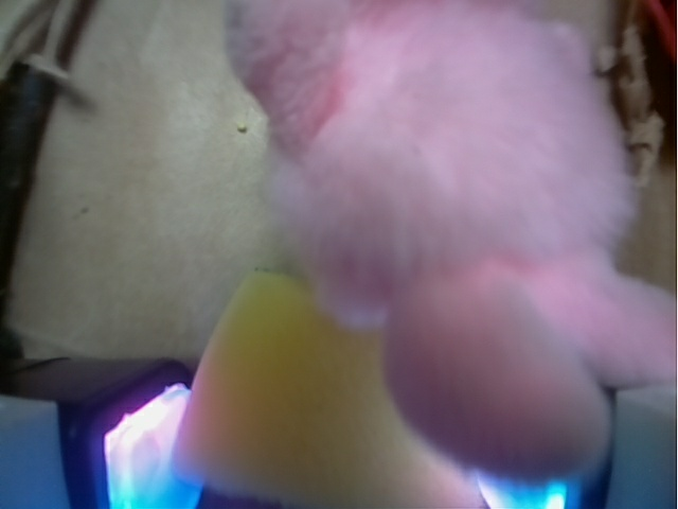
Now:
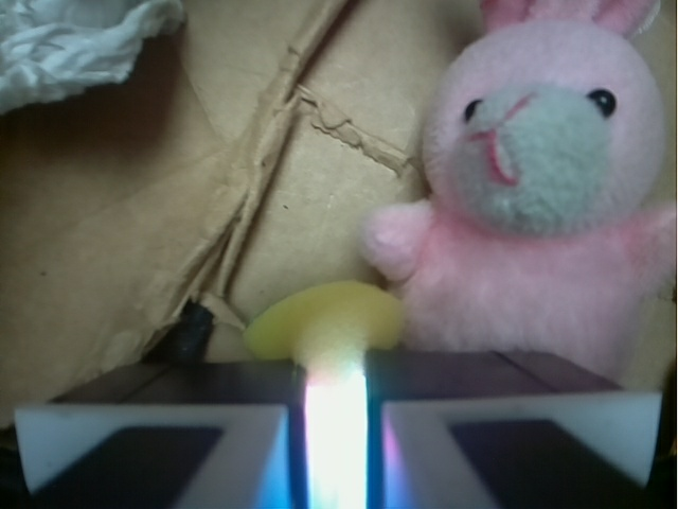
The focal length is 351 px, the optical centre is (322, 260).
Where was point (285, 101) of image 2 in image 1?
out of view
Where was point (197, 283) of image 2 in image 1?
[25, 44]
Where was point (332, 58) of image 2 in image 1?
out of view
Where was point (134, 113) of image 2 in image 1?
out of view
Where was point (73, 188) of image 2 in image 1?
out of view
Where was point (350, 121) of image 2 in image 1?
out of view
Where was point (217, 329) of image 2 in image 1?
[58, 115]
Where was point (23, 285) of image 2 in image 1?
out of view
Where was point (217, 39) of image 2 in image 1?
out of view
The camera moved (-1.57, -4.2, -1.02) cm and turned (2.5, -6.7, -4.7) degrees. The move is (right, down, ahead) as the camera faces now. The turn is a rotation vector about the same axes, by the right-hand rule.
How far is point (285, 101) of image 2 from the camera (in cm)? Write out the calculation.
In image 1: out of view, so can't triangulate
Depth by eye ≈ 7.2 cm
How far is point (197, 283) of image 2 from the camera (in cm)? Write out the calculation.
In image 1: (25, 44)
Lens distortion: too large to triangulate
Depth by eye ≈ 6.8 cm
